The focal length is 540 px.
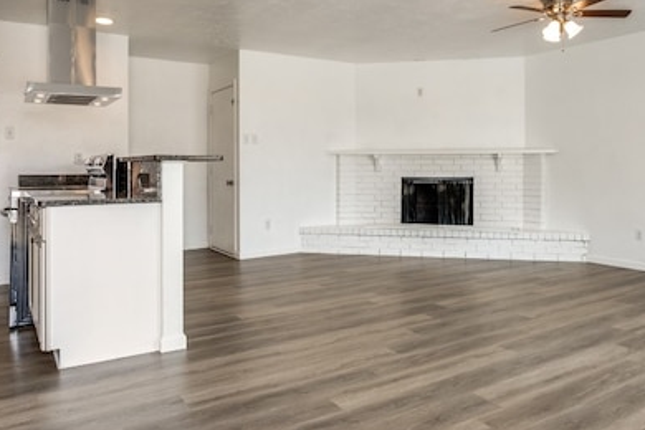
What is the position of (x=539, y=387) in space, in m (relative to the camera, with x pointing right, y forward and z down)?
(1.10, 2.73, 0.87)

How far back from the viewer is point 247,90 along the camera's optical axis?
641 centimetres

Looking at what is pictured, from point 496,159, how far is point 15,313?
5436 millimetres

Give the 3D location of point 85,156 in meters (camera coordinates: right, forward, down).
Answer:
(-2.35, 5.38, -0.59)

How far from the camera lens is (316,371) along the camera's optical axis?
2.98 metres

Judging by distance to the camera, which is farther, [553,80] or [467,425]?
[553,80]

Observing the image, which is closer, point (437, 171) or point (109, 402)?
point (109, 402)

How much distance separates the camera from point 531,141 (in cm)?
669

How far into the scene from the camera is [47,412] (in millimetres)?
2533

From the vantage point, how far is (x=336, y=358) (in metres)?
3.18

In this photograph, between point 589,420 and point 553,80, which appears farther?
point 553,80

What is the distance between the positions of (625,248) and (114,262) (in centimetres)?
528

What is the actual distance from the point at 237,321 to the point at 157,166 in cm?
128

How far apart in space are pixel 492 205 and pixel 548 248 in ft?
2.96

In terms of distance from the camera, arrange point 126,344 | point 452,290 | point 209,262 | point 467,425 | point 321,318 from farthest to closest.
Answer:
point 209,262, point 452,290, point 321,318, point 126,344, point 467,425

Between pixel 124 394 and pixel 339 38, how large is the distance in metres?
4.28

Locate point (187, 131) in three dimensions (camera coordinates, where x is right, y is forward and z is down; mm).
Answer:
(-1783, 7141, -1117)

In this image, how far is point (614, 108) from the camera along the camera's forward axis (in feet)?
19.2

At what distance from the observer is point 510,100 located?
677 cm

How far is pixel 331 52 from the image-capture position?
6448mm

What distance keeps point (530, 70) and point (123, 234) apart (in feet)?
17.8

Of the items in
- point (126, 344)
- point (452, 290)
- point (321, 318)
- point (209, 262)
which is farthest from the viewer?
point (209, 262)

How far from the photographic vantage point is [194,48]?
20.5ft
